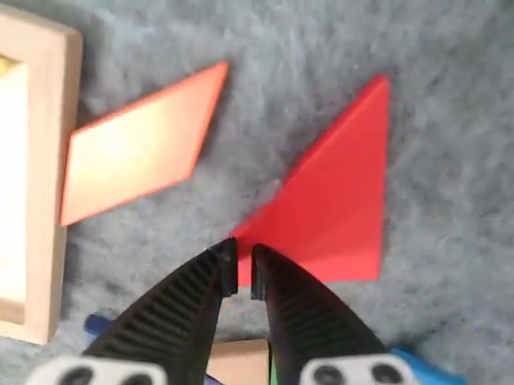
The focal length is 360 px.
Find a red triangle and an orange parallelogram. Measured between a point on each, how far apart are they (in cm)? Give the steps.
Red triangle: pixel (322, 220), depth ≈ 11.8 cm
Orange parallelogram: pixel (134, 152), depth ≈ 10.5 cm
Difference in the image plane ≈ 6.0 cm
Depth difference = 11.8 - 10.5 = 1.3 cm
Distance = sqrt(difference in the image plane^2 + depth difference^2) = sqrt(6.0^2 + 1.3^2) = 6.1 cm
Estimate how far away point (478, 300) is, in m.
0.139
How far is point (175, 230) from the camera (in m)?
0.129
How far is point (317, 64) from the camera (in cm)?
9.9
